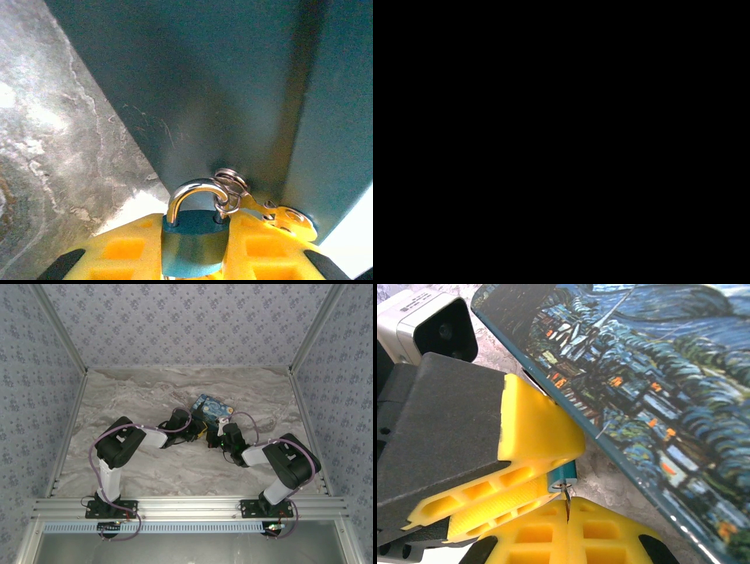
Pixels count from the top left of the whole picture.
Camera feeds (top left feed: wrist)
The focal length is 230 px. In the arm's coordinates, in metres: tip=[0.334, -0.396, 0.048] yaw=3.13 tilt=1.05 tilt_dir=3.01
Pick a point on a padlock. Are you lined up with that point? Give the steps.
Padlock: pixel (193, 243)
Going straight down, the gripper lands at: (135, 198)
Gap right in the picture ≈ -0.012 m (as if seen from straight overhead; perspective puts the point's pixel right of the landing spot)
Gap up in the picture ≈ 0.010 m (as if seen from straight overhead; perspective puts the point's pixel below the landing spot)
Picture right, in the arm's axes = (cos(yaw), sin(yaw)) = (cos(3.13), sin(3.13)) = (-1.000, 0.012)
Picture up, in the arm's axes = (-sin(yaw), cos(yaw)) = (-0.012, -1.000)
Move = gap right * picture right + gap up * picture up = -0.012 * (-1.000, 0.012) + 0.010 * (-0.012, -1.000) = (0.012, -0.010) m
Goal = tip + move = (0.334, -0.396) + (0.012, -0.010) = (0.346, -0.406) m
Distance to move = sqrt(0.012^2 + (-0.010)^2) = 0.016 m
Lined up (within 0.02 m)? 0.016 < 0.02, so yes
